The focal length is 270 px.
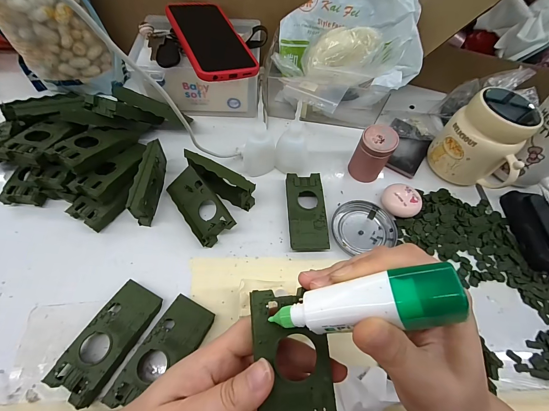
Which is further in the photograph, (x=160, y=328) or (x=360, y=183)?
(x=360, y=183)

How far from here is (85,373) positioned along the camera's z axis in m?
0.239

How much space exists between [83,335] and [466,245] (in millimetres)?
437

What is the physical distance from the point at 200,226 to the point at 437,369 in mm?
262

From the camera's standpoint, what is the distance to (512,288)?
320 millimetres

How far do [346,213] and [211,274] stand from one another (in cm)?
18.7

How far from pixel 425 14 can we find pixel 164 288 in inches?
20.25

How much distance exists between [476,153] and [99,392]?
0.482 m

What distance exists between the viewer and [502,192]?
391 millimetres

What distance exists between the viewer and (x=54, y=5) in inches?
13.62

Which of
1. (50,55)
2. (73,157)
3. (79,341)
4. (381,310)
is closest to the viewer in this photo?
(381,310)

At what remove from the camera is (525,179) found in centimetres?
38.2

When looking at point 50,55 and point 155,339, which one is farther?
point 50,55

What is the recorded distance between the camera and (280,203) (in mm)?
359

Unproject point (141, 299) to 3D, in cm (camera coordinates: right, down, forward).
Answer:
(-13.8, 9.8, 27.8)

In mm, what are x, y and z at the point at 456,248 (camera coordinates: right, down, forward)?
(226, 54, 342)

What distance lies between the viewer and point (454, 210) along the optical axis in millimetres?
363

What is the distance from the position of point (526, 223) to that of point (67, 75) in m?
0.674

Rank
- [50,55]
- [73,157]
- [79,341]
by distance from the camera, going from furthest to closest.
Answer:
1. [50,55]
2. [73,157]
3. [79,341]

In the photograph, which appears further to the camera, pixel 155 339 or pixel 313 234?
pixel 313 234

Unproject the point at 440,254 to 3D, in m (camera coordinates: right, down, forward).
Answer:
(0.204, 0.061, 0.339)

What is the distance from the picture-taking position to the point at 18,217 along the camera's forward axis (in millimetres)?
333

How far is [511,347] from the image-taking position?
29.0 centimetres
